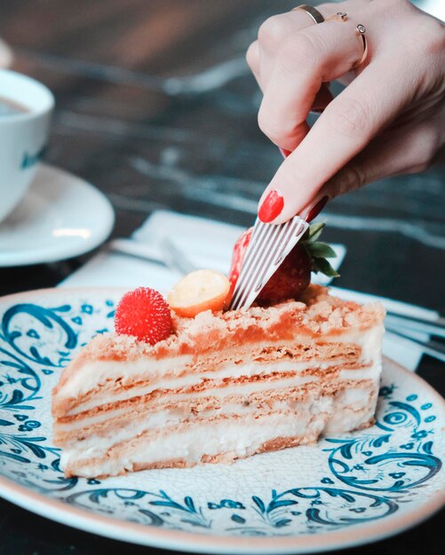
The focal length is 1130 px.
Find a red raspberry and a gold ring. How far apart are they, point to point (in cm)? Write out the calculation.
Red raspberry: at (144, 316), depth ≈ 42.1 cm
Gold ring: at (364, 42), depth ≈ 43.6 cm
Offset across the image ≈ 13.5 cm
Depth offset = 43.6 - 42.1 = 1.5 cm
Distance = √(offset across the image² + depth offset²) = √(13.5² + 1.5²) = 13.6 cm
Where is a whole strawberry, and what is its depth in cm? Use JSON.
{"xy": [290, 267], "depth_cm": 44.6}
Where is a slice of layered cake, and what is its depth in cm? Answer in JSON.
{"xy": [215, 378], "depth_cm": 43.9}
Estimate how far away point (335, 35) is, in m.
0.429
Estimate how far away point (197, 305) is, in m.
0.438
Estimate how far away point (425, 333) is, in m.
0.532
